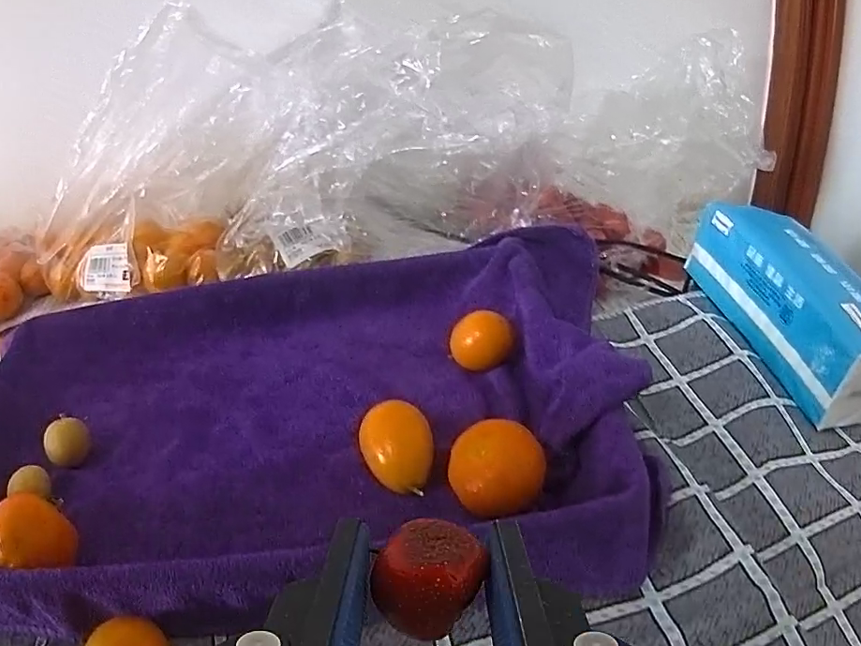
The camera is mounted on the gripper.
[INFO] depth to the oval orange-yellow fruit at [397, 447] (centimeters): 24.2
[INFO] width across the oval orange-yellow fruit at [397, 447] (centimeters): 3.2
